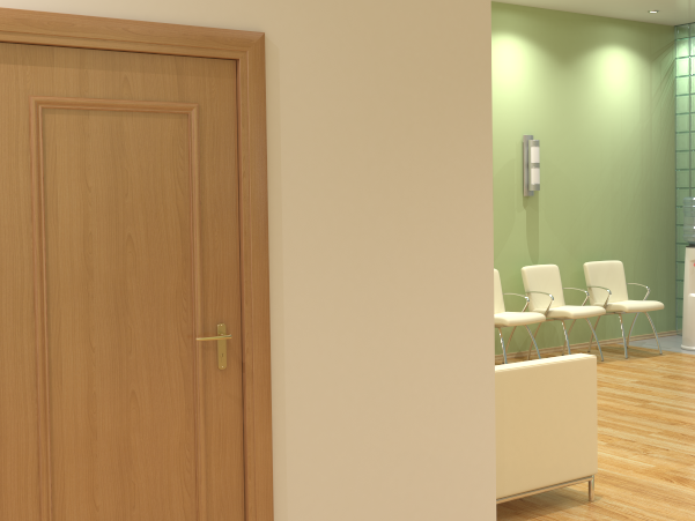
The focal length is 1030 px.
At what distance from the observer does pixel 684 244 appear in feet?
35.5

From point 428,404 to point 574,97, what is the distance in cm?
668

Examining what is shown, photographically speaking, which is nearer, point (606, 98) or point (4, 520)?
point (4, 520)

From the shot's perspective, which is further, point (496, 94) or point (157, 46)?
point (496, 94)

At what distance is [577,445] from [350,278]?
75.0 inches

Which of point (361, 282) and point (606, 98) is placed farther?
point (606, 98)

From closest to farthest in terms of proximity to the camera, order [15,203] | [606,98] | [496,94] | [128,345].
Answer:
1. [15,203]
2. [128,345]
3. [496,94]
4. [606,98]

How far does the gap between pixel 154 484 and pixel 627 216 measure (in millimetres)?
8014

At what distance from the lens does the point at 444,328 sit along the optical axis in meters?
4.01

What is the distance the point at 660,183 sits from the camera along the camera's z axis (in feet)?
35.3

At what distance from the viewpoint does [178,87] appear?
3.38 m

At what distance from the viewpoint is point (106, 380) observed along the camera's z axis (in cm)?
329

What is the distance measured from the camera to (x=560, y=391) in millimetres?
4958

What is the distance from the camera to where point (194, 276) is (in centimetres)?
344

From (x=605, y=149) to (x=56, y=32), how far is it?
7.97 metres

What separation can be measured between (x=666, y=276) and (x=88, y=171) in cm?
875

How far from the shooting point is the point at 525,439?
4.85 meters

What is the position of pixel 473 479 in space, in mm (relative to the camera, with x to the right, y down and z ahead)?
(508, 884, 4126)

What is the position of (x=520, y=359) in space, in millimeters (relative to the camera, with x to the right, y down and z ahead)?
(1630, 935, 9575)

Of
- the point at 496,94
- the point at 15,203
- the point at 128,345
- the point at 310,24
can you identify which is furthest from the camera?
the point at 496,94

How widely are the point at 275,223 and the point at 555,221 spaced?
22.2 ft

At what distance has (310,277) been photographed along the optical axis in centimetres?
367

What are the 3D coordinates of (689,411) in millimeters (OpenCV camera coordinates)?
(2421, 1074, 7137)
